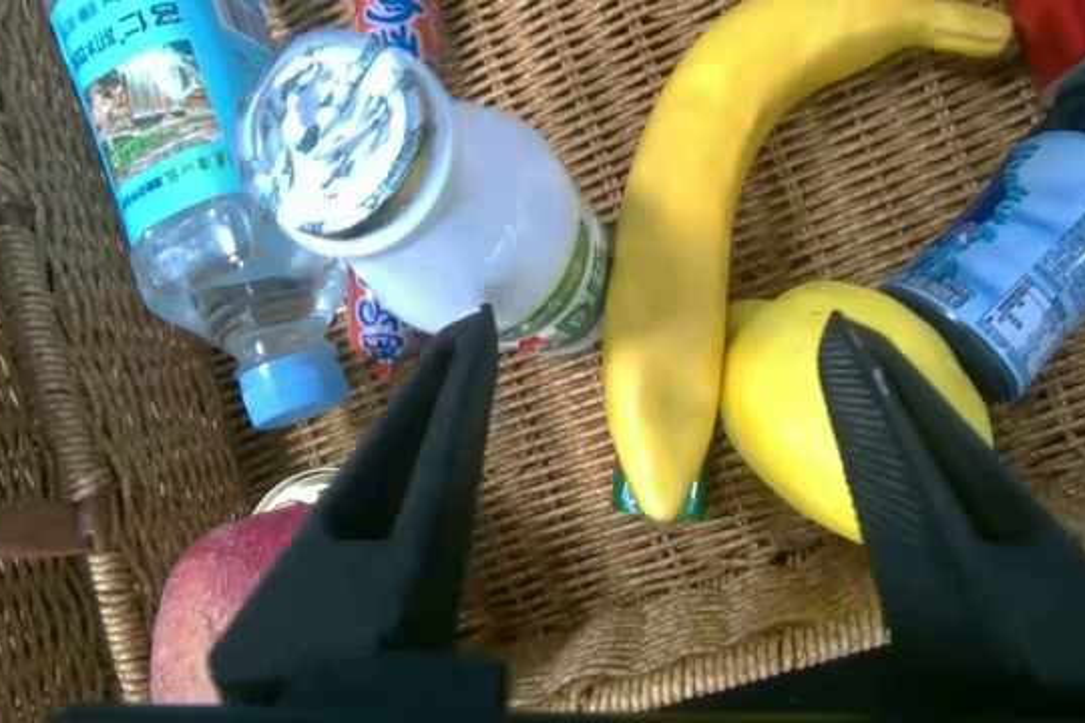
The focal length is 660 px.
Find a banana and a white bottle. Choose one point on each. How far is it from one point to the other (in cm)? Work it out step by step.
Banana: at (784, 47), depth ~ 19.2 cm
White bottle: at (404, 179), depth ~ 10.6 cm
Offset in the image plane ~ 10.7 cm
Depth offset = 19.2 - 10.6 = 8.6 cm
Distance = sqrt(offset in the image plane**2 + depth offset**2) = sqrt(10.7**2 + 8.6**2) = 13.7 cm
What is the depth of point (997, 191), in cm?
18.4
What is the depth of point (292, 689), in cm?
6.2
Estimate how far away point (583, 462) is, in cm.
23.7
